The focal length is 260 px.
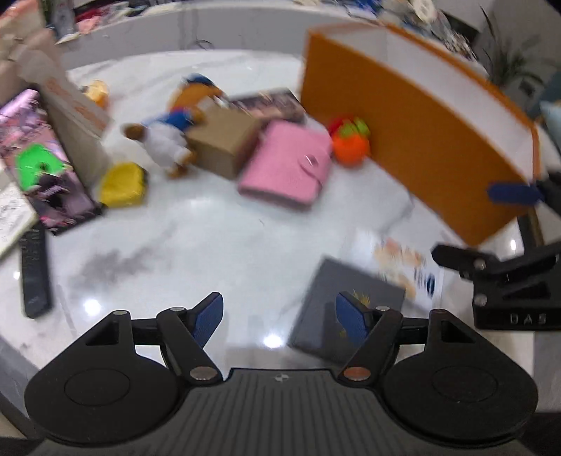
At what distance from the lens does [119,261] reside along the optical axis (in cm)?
21.5

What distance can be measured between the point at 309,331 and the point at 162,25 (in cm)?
150.1

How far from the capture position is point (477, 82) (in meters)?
0.263

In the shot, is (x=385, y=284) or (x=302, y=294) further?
(x=302, y=294)

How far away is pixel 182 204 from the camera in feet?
0.811

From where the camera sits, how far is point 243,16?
2.978ft

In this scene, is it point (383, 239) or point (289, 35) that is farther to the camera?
point (289, 35)

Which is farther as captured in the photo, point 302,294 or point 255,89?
point 255,89

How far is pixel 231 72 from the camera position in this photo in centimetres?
36.6

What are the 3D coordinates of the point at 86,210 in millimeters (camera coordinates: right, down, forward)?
(-202, -25, 215)

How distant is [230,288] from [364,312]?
133 mm

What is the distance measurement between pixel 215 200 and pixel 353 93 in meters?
0.185

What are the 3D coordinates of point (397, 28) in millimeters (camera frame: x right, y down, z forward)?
(188, -337, 296)

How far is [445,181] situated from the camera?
0.228 m

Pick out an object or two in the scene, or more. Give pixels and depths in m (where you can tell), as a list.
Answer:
- large orange box (403, 129): 0.230 m
- black remote (35, 274)
- orange knitted fruit (350, 143): 0.255 m
- pink wallet (288, 164): 0.253 m
- brown carton (224, 140): 0.229 m
- yellow toy (122, 184): 0.230 m

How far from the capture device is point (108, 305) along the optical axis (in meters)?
0.196

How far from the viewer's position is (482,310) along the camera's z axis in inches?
4.01

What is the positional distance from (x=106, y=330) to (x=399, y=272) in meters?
0.210
